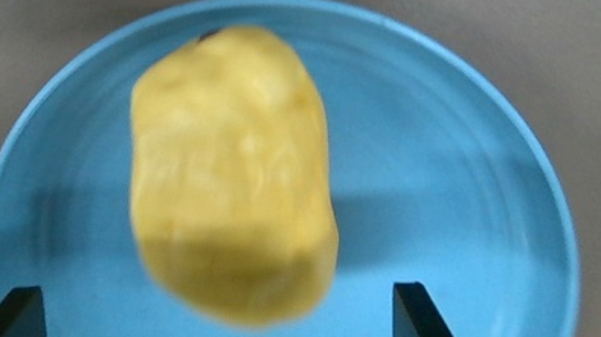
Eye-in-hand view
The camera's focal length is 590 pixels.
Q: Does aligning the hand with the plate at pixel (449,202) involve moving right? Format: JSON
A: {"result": true}
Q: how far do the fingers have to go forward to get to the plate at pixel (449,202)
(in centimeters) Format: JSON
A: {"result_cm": 4.1}
